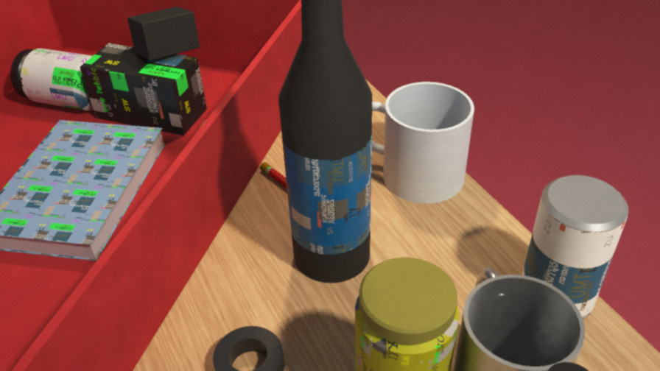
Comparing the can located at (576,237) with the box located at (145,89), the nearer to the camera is the can.
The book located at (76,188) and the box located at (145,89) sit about 150 millimetres from each other.
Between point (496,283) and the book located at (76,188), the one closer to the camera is point (496,283).
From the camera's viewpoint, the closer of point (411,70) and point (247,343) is point (247,343).
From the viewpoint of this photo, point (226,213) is 685 millimetres away.
